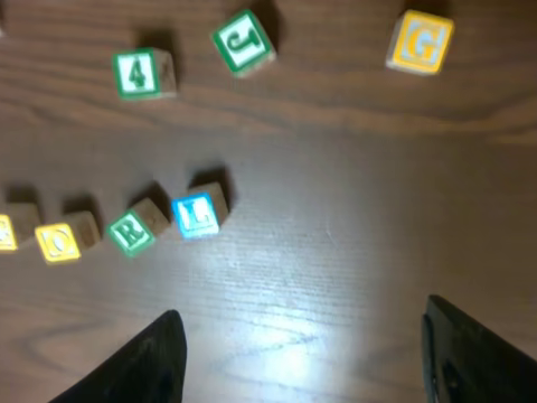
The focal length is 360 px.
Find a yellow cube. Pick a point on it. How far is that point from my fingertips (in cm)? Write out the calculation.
Where the fingertips would meet: at (292, 333), depth: about 9.5 cm
Yellow cube: at (424, 29), depth: about 22.0 cm
Ahead = object depth - fingertip depth = 22.0 - 9.5 = 12.5 cm
Right of the fingertips: about 8.0 cm
Down from the fingertips: about -13.8 cm
Straight-line distance = sqrt(ahead^2 + right^2 + down^2) = sqrt(12.5^2 + 8.0^2 + (-13.8)^2) = 20.3 cm
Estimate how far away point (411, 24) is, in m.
0.22
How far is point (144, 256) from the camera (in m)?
0.32
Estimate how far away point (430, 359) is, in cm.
8.9
